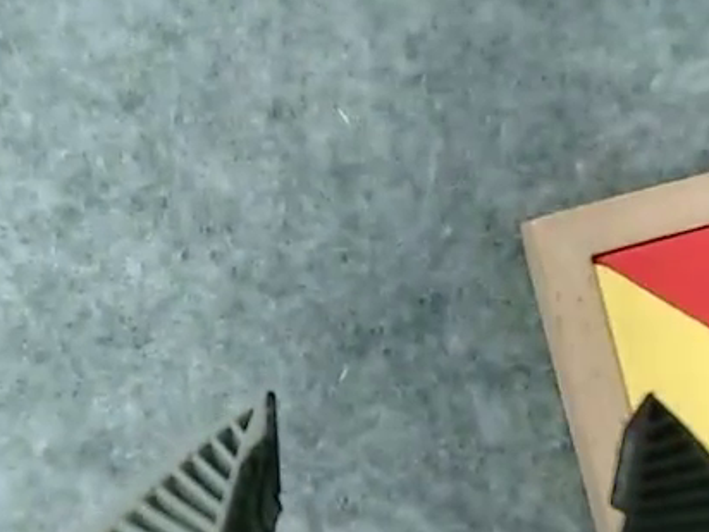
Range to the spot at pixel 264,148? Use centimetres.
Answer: 15
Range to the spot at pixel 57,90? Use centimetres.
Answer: 14
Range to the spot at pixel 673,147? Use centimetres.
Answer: 15
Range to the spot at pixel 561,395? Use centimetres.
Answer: 15
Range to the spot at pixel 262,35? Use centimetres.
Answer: 15
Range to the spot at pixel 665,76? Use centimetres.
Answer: 15
